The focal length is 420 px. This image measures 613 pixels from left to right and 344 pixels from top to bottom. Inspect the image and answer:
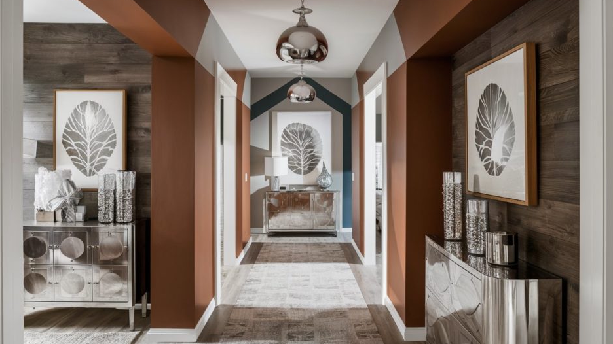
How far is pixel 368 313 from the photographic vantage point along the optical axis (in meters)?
3.65

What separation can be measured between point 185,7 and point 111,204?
1.63 metres

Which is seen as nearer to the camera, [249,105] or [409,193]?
[409,193]

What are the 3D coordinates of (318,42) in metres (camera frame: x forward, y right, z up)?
(2.38, 0.07, 0.74)

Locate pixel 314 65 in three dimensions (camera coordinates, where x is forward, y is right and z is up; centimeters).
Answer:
(592, 11, 151)

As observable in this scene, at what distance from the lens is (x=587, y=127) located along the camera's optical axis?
4.63 feet

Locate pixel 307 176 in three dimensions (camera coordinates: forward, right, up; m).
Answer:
(7.31, 0.02, -0.08)

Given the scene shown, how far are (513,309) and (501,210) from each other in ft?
2.63

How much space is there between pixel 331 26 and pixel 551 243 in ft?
9.47

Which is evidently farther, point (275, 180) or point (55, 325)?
point (275, 180)

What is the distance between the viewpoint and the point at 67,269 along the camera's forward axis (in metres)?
3.23

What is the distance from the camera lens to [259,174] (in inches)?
287

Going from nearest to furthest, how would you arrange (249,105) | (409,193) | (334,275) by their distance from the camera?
(409,193) < (334,275) < (249,105)

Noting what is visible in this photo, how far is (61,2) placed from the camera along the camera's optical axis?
3196 mm

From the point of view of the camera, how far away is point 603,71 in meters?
1.32

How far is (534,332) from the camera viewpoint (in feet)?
5.59

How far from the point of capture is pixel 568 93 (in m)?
1.74

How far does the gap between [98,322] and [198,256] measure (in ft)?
3.60

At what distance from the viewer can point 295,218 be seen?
6.84 meters

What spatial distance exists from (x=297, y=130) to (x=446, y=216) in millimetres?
4884

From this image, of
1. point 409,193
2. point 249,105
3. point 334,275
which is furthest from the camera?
point 249,105

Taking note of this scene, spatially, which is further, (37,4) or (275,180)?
(275,180)

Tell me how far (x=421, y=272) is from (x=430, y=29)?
175cm
